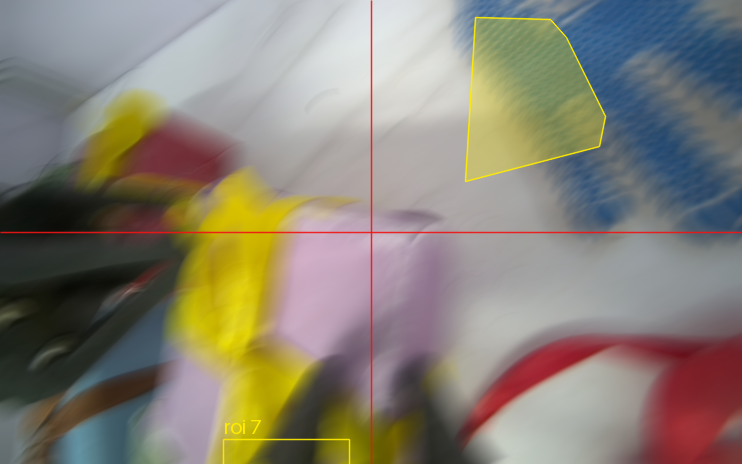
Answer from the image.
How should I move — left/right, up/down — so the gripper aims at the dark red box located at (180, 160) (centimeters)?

Left 15.9 centimetres / up 3.6 centimetres

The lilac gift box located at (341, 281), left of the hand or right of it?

Left

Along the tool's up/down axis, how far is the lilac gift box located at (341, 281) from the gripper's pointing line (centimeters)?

Up 2.7 centimetres

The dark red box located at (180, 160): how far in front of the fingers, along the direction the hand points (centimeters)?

15.6 centimetres

